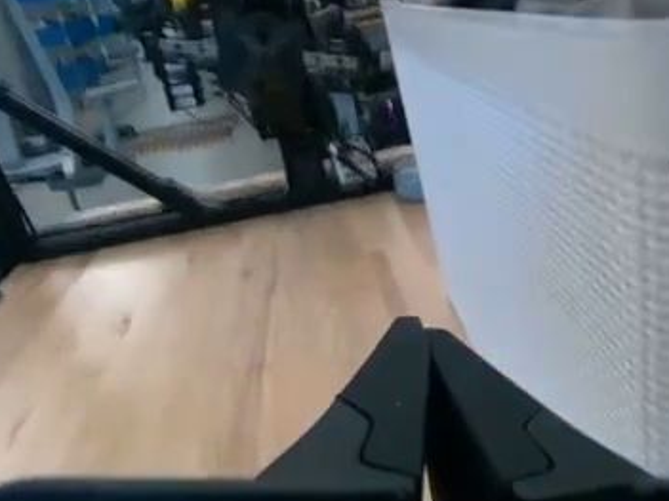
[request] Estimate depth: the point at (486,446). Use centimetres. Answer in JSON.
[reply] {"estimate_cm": 6.4}
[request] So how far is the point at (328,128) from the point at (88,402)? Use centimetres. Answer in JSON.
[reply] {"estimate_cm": 40.5}
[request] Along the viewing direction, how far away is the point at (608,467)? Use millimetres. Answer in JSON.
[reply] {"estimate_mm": 59}
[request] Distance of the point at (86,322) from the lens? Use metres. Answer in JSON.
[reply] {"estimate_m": 0.569}
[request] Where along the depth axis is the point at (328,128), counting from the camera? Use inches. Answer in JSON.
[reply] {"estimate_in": 28.2}
